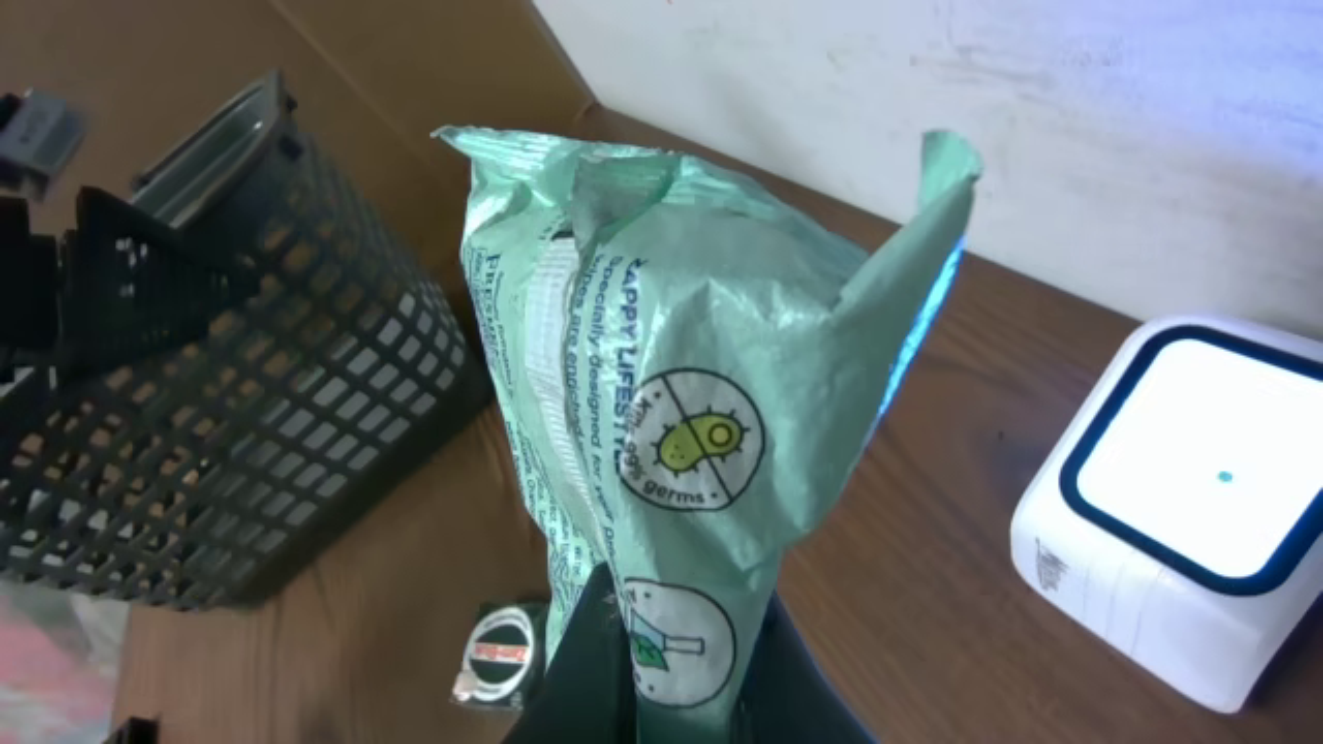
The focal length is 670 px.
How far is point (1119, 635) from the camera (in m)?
0.269
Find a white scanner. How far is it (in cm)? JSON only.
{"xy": [1168, 515], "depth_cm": 24.0}
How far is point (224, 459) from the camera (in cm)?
51.0
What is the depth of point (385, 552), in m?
0.568
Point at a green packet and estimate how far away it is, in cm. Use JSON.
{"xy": [705, 331], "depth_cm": 6.4}
